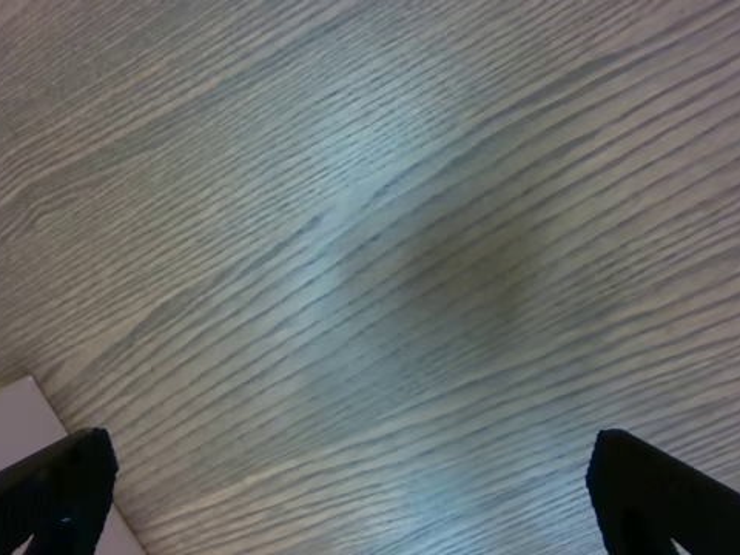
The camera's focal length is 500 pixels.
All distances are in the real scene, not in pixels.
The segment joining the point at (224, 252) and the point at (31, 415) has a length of 16 cm.
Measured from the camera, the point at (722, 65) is 25 cm away.
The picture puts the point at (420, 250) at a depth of 28 cm.
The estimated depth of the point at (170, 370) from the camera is 30 cm.
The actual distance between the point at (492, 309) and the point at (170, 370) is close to 19 cm.
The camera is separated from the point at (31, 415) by 30 cm.
